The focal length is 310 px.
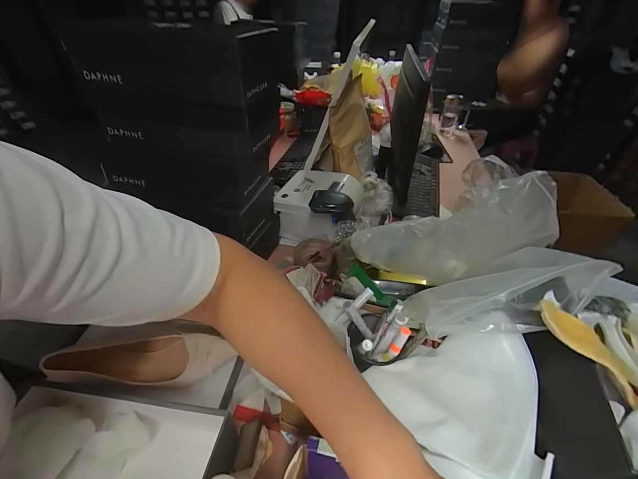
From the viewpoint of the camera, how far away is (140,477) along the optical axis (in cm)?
41.6

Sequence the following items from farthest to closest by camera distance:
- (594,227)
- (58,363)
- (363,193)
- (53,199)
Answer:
(594,227)
(363,193)
(58,363)
(53,199)

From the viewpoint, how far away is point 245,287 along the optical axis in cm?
27.0

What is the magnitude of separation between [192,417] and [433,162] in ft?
3.421

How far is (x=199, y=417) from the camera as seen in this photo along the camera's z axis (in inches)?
18.74

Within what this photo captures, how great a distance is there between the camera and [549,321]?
1.046 ft

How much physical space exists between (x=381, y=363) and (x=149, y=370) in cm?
36.2

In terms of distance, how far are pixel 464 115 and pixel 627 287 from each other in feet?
3.815

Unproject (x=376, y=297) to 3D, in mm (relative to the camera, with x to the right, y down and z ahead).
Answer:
(97, 97, 517)

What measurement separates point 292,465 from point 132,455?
0.889 feet

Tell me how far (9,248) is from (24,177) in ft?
0.127

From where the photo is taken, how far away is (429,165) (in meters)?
1.110

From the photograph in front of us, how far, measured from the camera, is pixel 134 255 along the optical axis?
20.8cm

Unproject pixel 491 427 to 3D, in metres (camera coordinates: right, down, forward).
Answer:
(0.181, 0.197, 0.324)

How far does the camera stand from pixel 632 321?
396mm

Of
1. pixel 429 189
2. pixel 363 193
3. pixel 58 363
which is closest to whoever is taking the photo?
pixel 58 363

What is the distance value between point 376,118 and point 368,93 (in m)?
0.119

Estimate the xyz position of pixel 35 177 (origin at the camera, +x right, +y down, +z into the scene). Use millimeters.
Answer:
(-156, -34, 170)

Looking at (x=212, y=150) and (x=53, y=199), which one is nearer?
(x=53, y=199)

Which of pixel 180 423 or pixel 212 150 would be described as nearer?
pixel 180 423

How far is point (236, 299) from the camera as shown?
10.70 inches

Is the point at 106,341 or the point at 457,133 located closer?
the point at 106,341

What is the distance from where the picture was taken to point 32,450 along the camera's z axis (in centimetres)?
38.0
